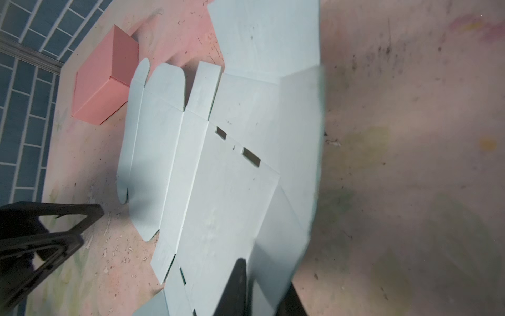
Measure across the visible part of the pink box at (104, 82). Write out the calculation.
True span ≈ 17.9 cm
Opposite edges: (76, 118), (136, 42)
Apparent span = √((136 - 76)² + (118 - 42)²) = 97 px
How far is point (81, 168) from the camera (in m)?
0.374
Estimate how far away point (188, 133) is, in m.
0.202
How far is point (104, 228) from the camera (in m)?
0.294
